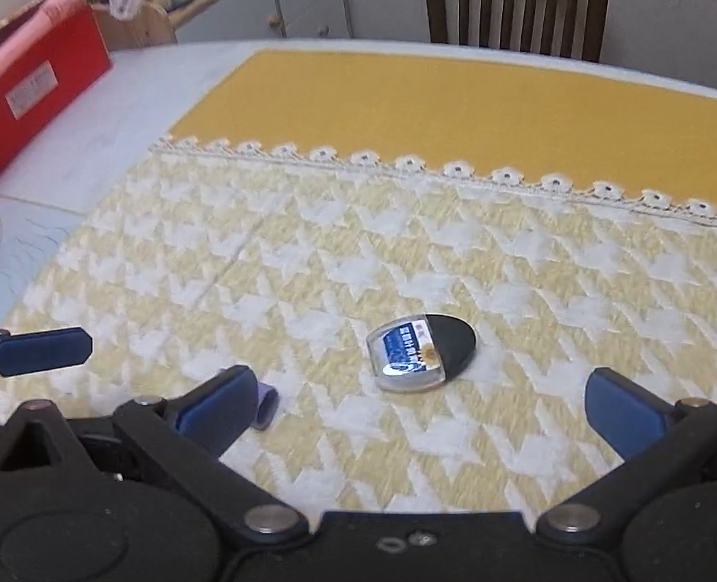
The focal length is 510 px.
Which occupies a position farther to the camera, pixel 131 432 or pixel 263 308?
pixel 263 308

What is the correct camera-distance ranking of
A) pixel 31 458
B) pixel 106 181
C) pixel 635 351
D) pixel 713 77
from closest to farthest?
1. pixel 31 458
2. pixel 635 351
3. pixel 106 181
4. pixel 713 77

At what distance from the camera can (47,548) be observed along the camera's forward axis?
1.89 inches

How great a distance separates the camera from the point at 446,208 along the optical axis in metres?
0.327

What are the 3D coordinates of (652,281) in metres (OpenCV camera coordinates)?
(0.169, -0.003, 0.262)

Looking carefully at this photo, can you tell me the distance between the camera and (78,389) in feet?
0.932

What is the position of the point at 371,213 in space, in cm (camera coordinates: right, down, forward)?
(0.8, -5.1, 33.5)

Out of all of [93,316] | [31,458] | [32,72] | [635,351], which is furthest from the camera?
[32,72]

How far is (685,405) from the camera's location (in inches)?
3.31

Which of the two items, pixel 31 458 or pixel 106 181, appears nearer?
pixel 31 458

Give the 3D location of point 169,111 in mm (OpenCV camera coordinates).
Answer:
(-204, -183, 491)

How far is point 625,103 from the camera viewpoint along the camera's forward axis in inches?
14.63

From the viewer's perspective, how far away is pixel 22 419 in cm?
7.8

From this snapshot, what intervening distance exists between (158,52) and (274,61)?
0.760ft

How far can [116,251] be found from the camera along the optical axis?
359 mm

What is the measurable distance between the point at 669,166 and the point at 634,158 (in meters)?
0.028

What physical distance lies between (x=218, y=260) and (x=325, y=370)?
117 millimetres

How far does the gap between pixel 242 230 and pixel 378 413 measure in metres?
0.168

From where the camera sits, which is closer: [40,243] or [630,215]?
[630,215]

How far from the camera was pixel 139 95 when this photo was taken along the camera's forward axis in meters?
0.539

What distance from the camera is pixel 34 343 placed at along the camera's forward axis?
0.195m

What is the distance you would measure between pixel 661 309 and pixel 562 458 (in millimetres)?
106

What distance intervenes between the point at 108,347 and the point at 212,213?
12.4 centimetres
